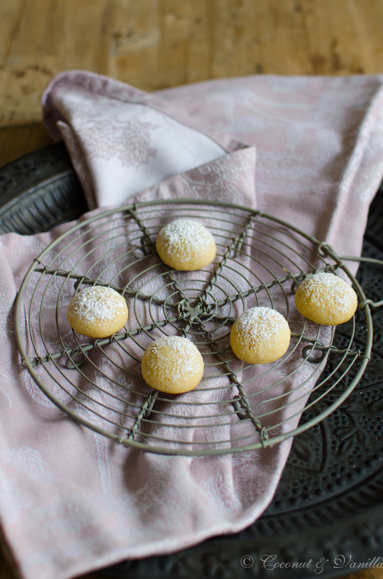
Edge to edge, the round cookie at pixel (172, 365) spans 4 cm.
